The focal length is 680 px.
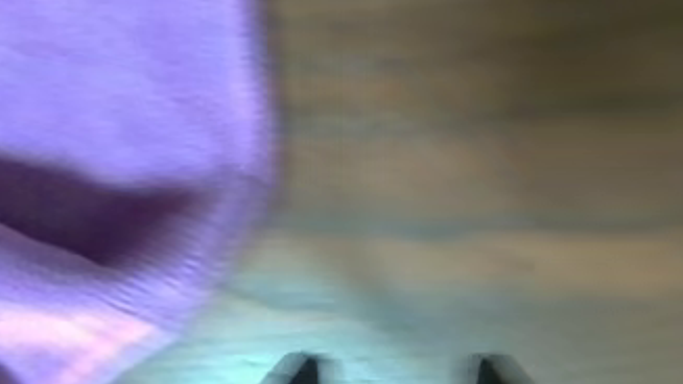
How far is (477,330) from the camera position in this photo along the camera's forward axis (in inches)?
6.58

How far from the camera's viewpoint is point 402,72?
0.166 m

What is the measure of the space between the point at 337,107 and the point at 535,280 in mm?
65

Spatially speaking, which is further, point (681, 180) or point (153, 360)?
point (153, 360)

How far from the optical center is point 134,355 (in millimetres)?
186

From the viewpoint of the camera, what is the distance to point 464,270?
16.6 centimetres

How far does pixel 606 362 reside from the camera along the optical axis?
0.161 metres

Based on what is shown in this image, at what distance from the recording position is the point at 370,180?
16.9 centimetres

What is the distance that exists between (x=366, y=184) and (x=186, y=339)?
63mm

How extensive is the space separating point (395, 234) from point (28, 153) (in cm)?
9.9

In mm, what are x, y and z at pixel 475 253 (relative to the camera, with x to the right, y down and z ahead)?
(33, 15, 166)

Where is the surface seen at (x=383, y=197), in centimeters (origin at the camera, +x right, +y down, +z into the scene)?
(1.1, 0.1, 16.9)

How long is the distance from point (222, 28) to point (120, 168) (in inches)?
1.76

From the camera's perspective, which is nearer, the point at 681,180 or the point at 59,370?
the point at 681,180

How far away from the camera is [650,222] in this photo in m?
0.156

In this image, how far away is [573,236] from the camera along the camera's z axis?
0.160 metres

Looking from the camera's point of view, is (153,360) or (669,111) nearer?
(669,111)

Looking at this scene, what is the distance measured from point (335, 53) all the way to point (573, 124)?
0.199ft

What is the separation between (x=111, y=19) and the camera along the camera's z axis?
0.176m

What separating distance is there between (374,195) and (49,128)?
87 millimetres

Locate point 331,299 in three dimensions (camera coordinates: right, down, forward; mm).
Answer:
(-2, 27, 174)
